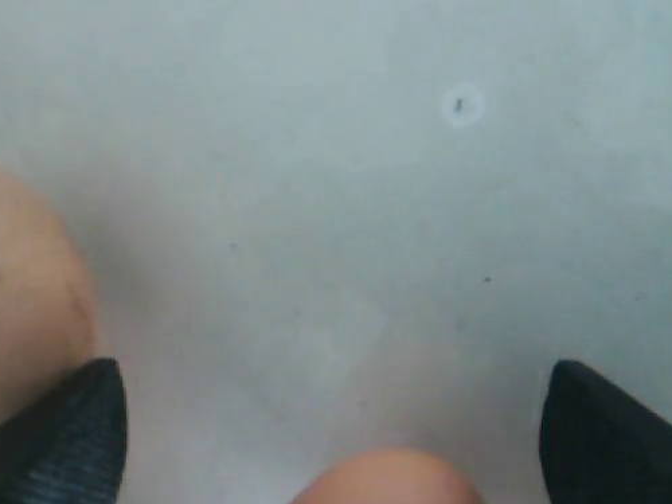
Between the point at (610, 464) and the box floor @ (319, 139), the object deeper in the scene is the box floor @ (319, 139).
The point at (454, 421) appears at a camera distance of 0.137 meters.
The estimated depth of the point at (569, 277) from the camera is 0.123 meters.
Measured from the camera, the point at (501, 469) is 0.137 meters away.
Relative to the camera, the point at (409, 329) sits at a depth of 0.134 meters.
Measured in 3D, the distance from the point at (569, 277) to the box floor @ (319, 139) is 0.054 meters.
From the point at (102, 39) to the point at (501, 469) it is 0.120 meters.
